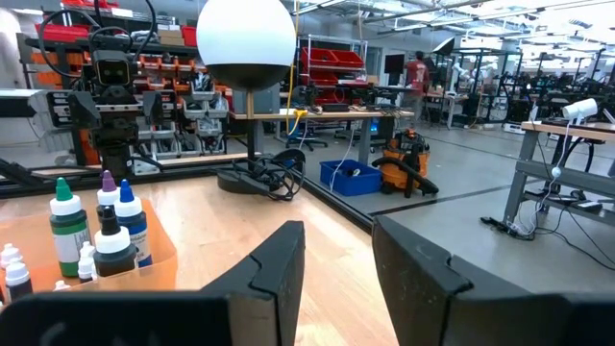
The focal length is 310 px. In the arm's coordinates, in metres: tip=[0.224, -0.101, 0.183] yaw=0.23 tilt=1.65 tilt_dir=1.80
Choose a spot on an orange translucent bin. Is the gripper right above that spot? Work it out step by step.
Orange translucent bin: pixel (24, 231)
Spot straight below the gripper: below the image
Error right in the image ~ -0.347 m
Error up in the image ~ 0.237 m
Image right, in the arm's axes = (cos(yaw), sin(yaw)) = (cos(0.23), sin(0.23)) = (0.974, 0.228)
Image up, in the arm's axes = (-sin(yaw), cos(yaw)) = (-0.228, 0.974)
Move = error right * image right + error up * image up = -0.347 * (0.974, 0.228) + 0.237 * (-0.228, 0.974) = (-0.392, 0.152) m
New position = tip + move = (0.224, -0.101) + (-0.392, 0.152) = (-0.168, 0.051) m
Distance to move = sqrt((-0.392)**2 + 0.152**2) = 0.420 m
Lined up (within 0.02 m)? 0.420 >= 0.02, so no
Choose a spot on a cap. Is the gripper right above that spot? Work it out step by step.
Cap: pixel (17, 274)
Spot straight below the gripper: below the image
Error right in the image ~ -0.305 m
Error up in the image ~ 0.177 m
Image right, in the arm's axes = (cos(yaw), sin(yaw)) = (cos(0.23), sin(0.23)) = (0.974, 0.228)
Image up, in the arm's axes = (-sin(yaw), cos(yaw)) = (-0.228, 0.974)
Move = error right * image right + error up * image up = -0.305 * (0.974, 0.228) + 0.177 * (-0.228, 0.974) = (-0.337, 0.103) m
New position = tip + move = (0.224, -0.101) + (-0.337, 0.103) = (-0.113, 0.002) m
Distance to move = sqrt((-0.337)**2 + 0.103**2) = 0.352 m
Lined up (within 0.02 m)? 0.352 >= 0.02, so no
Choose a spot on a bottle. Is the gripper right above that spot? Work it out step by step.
Bottle: pixel (69, 216)
Spot straight below the gripper: below the image
Error right in the image ~ -0.281 m
Error up in the image ~ 0.227 m
Image right, in the arm's axes = (cos(yaw), sin(yaw)) = (cos(0.23), sin(0.23)) = (0.974, 0.228)
Image up, in the arm's axes = (-sin(yaw), cos(yaw)) = (-0.228, 0.974)
Move = error right * image right + error up * image up = -0.281 * (0.974, 0.228) + 0.227 * (-0.228, 0.974) = (-0.325, 0.157) m
New position = tip + move = (0.224, -0.101) + (-0.325, 0.157) = (-0.101, 0.056) m
Distance to move = sqrt((-0.325)**2 + 0.157**2) = 0.361 m
Lined up (within 0.02 m)? 0.361 >= 0.02, so no
